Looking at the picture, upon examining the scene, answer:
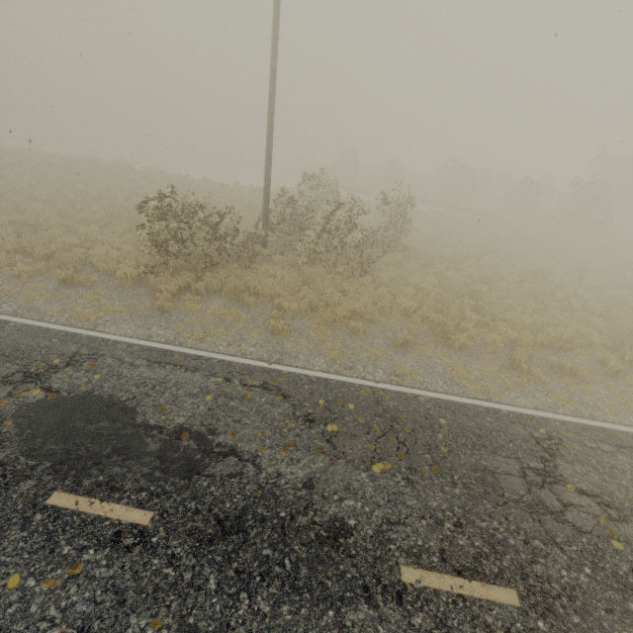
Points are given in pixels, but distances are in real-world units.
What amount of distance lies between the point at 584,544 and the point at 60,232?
17.2 m

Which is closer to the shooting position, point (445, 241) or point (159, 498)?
point (159, 498)

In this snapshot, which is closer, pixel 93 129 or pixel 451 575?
pixel 451 575

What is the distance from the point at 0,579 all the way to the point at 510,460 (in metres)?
7.66

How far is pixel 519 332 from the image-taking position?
10.2 m

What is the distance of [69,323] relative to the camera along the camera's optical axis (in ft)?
26.8

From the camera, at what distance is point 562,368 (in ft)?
28.6

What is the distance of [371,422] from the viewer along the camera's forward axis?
629 centimetres

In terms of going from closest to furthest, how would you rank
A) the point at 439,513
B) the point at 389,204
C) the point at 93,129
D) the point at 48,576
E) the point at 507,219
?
the point at 48,576, the point at 439,513, the point at 389,204, the point at 507,219, the point at 93,129

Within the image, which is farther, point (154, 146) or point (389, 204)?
point (154, 146)

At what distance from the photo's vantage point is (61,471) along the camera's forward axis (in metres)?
4.82

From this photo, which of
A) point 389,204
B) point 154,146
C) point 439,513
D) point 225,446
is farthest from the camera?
point 154,146

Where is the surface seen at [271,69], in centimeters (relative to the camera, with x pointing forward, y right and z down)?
(1091, -155, -851)

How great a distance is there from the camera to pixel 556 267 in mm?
15812

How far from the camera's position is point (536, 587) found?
166 inches

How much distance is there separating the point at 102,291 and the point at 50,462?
20.4 ft

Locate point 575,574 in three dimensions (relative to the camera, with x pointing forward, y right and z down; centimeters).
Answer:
(439, 359, 357)

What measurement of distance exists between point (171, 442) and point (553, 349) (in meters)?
10.7

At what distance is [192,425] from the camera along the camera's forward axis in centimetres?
576

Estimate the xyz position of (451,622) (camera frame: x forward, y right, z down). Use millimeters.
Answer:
(3818, 1629, 3693)

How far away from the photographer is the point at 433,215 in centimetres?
2231
